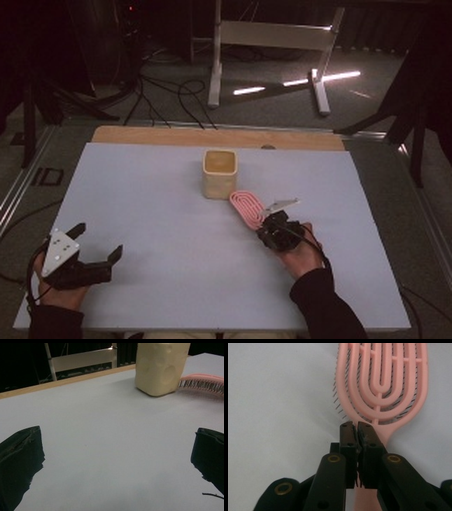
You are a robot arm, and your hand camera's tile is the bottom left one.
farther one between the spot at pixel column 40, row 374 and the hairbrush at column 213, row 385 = the spot at pixel column 40, row 374
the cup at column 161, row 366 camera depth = 30.1 centimeters
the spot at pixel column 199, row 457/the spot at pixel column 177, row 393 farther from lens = the spot at pixel column 177, row 393
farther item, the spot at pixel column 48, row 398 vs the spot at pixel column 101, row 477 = the spot at pixel column 48, row 398
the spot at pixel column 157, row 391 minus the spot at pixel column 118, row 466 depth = 13.3 centimeters
